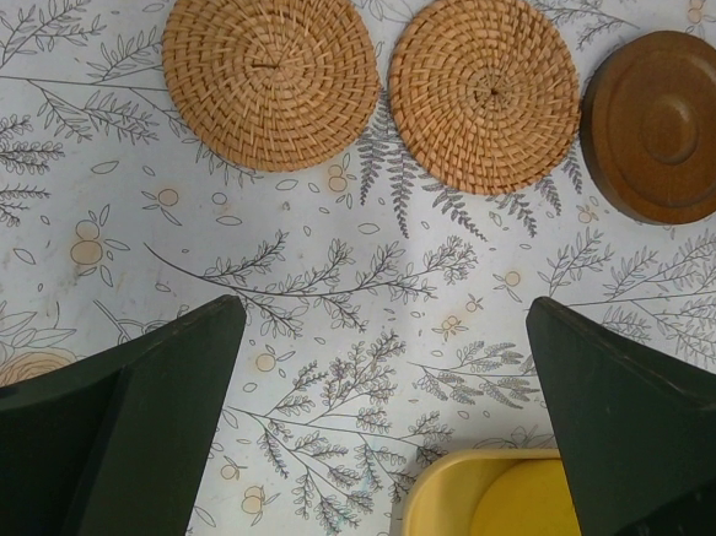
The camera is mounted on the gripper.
Fingertips to the dark wooden coaster at (665, 112): how far? The gap between the jaw tips and the dark wooden coaster at (665, 112) is about 22.2 cm.
